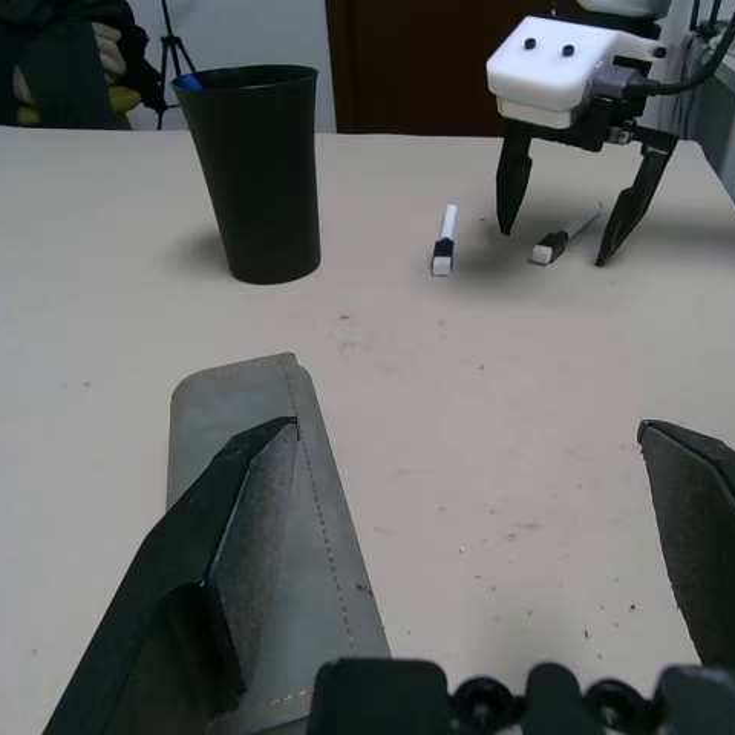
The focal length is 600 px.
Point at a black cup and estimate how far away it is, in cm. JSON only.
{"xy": [248, 114], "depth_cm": 31.1}
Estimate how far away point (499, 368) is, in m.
0.289
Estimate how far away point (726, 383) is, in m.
0.270
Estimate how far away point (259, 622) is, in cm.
9.1
